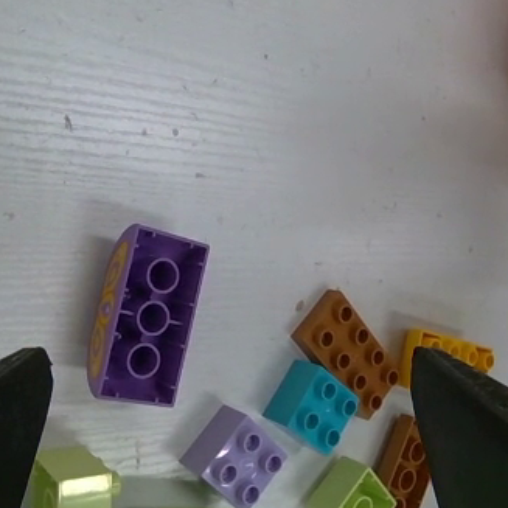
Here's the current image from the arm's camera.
### how far forward must the claw go to be level with the purple brick at (146, 308)
2.3 inches.

### Within 1.3 inches, is the end effector aimed at the purple brick at (146, 308)? (yes/no)
No.

